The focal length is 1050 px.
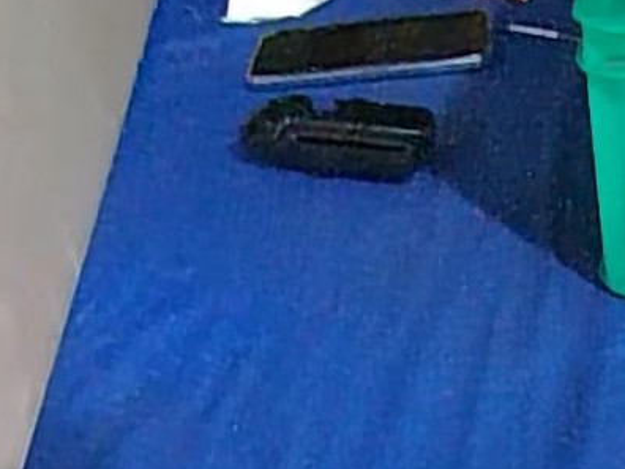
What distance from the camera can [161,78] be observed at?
745 millimetres

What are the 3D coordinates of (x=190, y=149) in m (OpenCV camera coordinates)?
(-0.071, -0.051, 0.648)

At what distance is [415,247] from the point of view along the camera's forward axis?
54.3 centimetres

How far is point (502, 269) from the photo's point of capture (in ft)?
1.673

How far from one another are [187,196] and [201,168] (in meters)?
0.027

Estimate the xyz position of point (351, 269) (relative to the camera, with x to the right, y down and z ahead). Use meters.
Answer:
(0.021, 0.018, 0.544)

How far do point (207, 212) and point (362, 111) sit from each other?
0.106m

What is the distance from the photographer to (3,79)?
3.527 ft

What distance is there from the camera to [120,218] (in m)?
0.597

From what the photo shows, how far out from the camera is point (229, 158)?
636 millimetres

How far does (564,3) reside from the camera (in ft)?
2.279

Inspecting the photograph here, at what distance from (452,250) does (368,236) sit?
0.051 meters

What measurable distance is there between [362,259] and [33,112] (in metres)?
0.627

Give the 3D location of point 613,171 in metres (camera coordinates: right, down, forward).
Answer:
(0.129, -0.027, 0.436)

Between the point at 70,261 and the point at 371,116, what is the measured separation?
0.578 m

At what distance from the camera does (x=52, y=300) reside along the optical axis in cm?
110.2

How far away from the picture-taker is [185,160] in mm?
642
